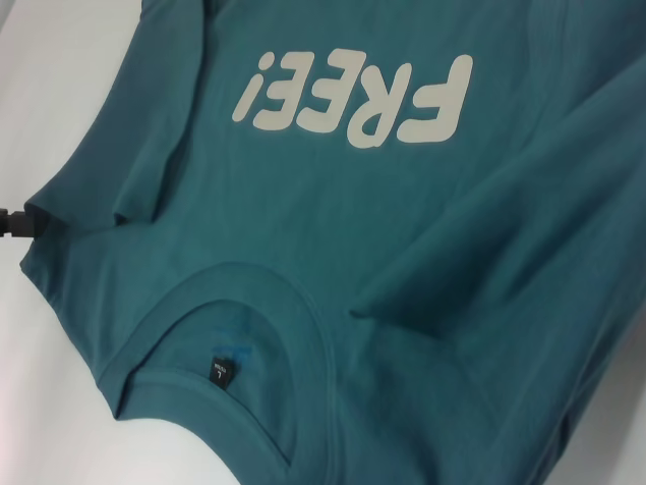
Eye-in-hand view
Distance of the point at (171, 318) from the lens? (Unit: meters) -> 0.400
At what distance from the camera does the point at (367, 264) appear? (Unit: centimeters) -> 31.6
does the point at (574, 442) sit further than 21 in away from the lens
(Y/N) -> N
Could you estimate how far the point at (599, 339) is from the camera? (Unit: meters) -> 0.234
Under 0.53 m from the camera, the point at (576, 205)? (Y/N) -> Y
